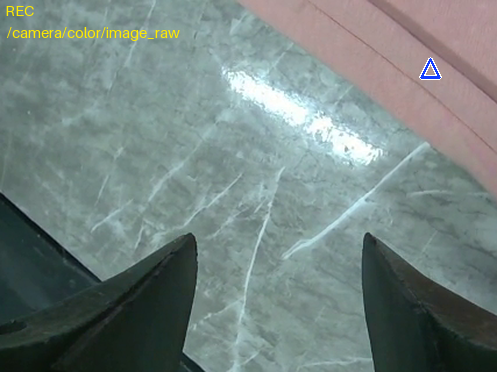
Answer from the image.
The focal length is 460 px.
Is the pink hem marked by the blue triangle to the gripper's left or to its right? Right, judging by the image.
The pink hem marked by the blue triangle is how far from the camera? Its depth is about 7 in.
